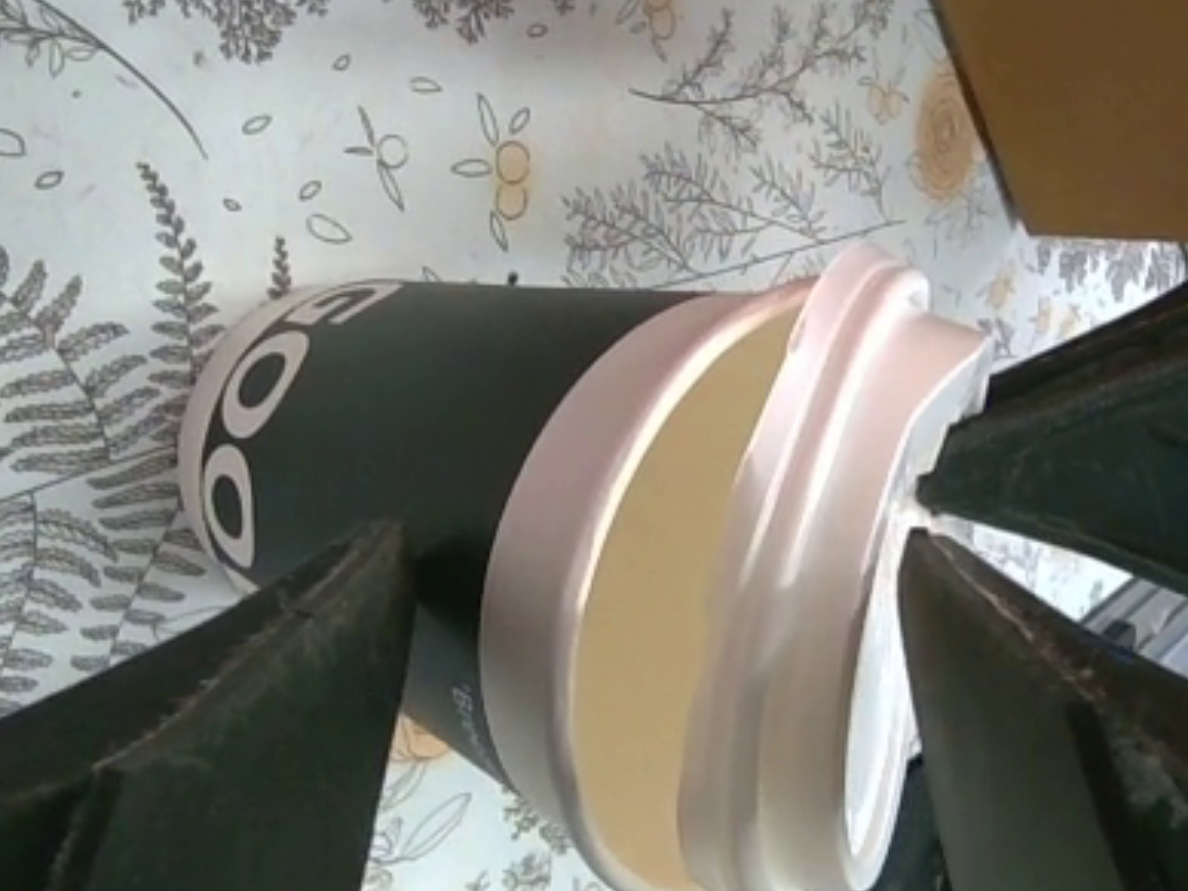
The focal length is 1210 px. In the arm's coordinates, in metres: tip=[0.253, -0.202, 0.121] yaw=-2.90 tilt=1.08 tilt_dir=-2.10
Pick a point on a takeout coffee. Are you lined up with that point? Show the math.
Takeout coffee: pixel (402, 445)
Where the gripper would land, going straight down: (657, 554)
Gap right in the picture ≈ -0.009 m
Gap up in the picture ≈ 0.010 m
Picture right, in the arm's axes = (cos(yaw), sin(yaw)) = (cos(-2.90), sin(-2.90)) = (-0.971, -0.239)
Picture up, in the arm's axes = (-sin(yaw), cos(yaw)) = (0.239, -0.971)
Move = gap right × picture right + gap up × picture up = -0.009 × (-0.971, -0.239) + 0.010 × (0.239, -0.971) = (0.011, -0.008) m
Target = tip + move = (0.253, -0.202) + (0.011, -0.008) = (0.264, -0.210) m
Distance to move = √(0.011² + (-0.008)²) = 0.014 m
Lined up (within 0.02 m)? 0.014 < 0.02, so yes
